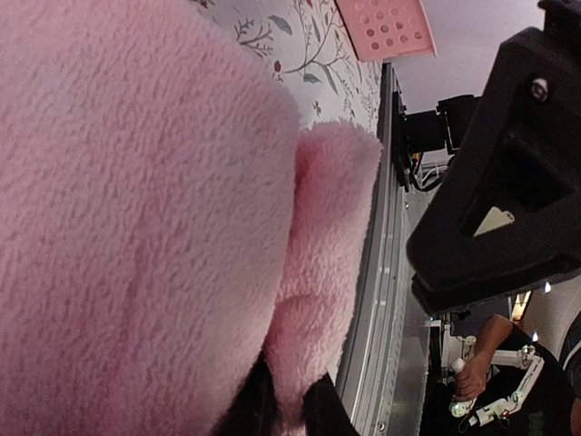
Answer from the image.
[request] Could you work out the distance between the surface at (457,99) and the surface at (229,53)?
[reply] Around 41.8 centimeters.
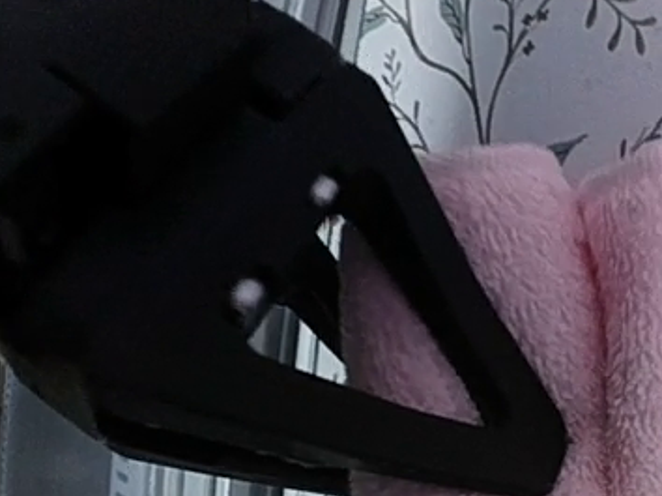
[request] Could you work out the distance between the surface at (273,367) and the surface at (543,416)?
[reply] Around 4.9 centimeters.
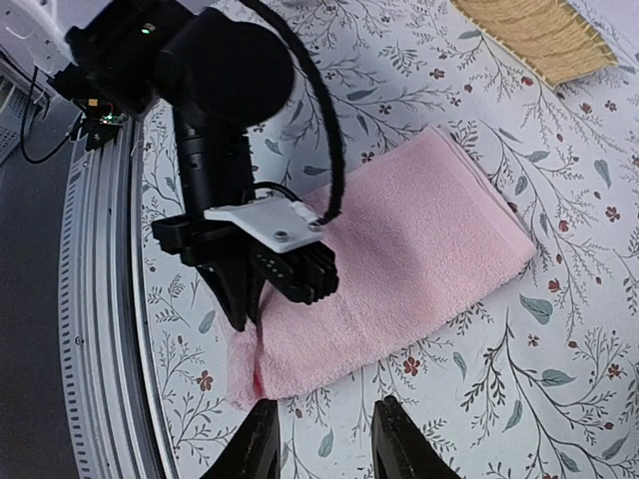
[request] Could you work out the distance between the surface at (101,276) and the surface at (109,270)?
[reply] Around 1.6 centimeters.
